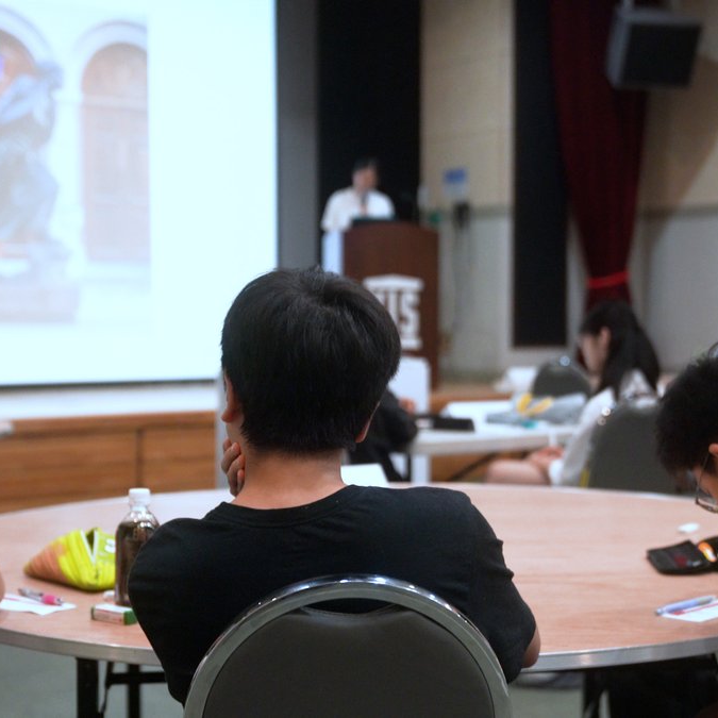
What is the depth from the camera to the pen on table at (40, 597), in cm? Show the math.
Edges: (17, 590), (62, 603)
Real size across the line of sight ~ 6.8 cm
Size in pixels = sqrt((62 - 17)**2 + (603 - 590)**2) = 47 px
Focal length ~ 1080 px
Depth = focal length * real size / size in pixels = 1080 * 6.8 / 47 = 156.3 cm
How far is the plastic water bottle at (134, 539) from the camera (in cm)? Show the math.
Edges: (151, 493), (114, 599)
Real size across the line of sight ~ 16.1 cm
Size in pixels = sqrt((151 - 114)**2 + (599 - 493)**2) = 112 px
Depth = focal length * real size / size in pixels = 1080 * 16.1 / 112 = 155.2 cm
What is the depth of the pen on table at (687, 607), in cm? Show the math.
Edges: (656, 613), (717, 598)
Real size across the line of sight ~ 9.1 cm
Size in pixels = sqrt((717 - 656)**2 + (613 - 598)**2) = 63 px
Depth = focal length * real size / size in pixels = 1080 * 9.1 / 63 = 156.0 cm
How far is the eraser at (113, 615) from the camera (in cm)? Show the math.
Edges: (90, 609), (136, 618)
Real size across the line of sight ~ 6.4 cm
Size in pixels = sqrt((136 - 90)**2 + (618 - 609)**2) = 47 px
Depth = focal length * real size / size in pixels = 1080 * 6.4 / 47 = 147.1 cm
